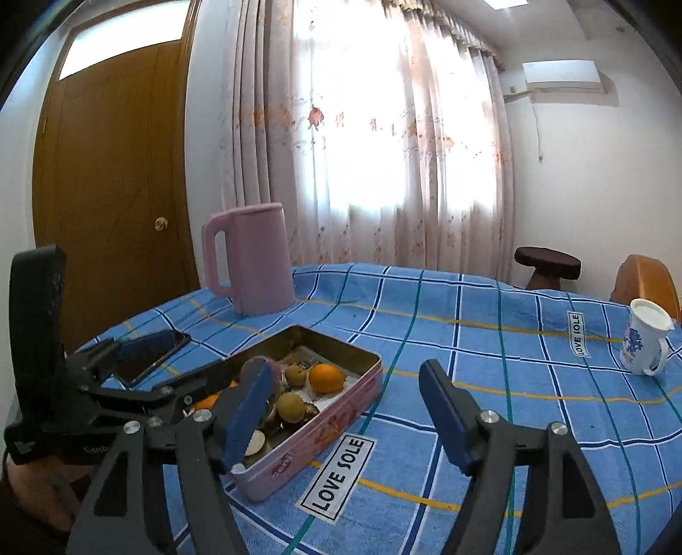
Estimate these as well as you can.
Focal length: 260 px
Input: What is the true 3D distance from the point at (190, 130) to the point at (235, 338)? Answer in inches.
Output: 39.9 inches.
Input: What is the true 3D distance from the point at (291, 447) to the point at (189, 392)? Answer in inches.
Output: 4.1 inches.
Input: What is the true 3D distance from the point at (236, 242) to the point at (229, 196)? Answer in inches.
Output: 23.4 inches.
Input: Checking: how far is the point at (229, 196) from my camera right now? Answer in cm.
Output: 92.2 centimeters.
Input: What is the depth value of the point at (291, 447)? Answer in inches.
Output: 7.1 inches.
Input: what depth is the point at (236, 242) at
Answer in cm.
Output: 46.7 centimeters.
